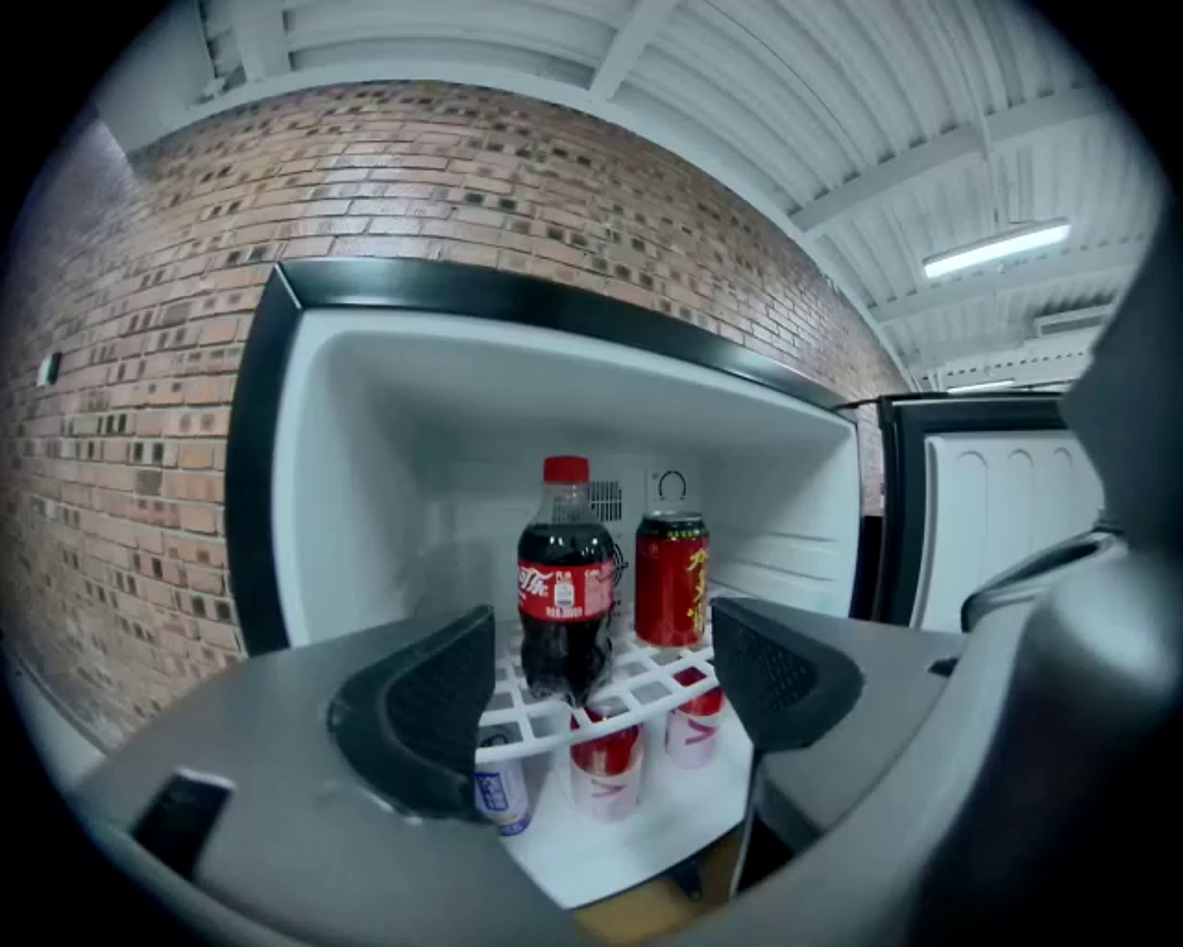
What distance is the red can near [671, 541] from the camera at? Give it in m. Around 0.213 metres.
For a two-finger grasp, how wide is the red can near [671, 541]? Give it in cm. It measures about 5.7 centimetres.
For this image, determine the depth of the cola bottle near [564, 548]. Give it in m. Looks like 0.151 metres.
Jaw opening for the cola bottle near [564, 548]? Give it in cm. About 5.6 centimetres across.
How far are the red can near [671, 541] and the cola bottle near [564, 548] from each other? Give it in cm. My estimate is 10.1 centimetres.
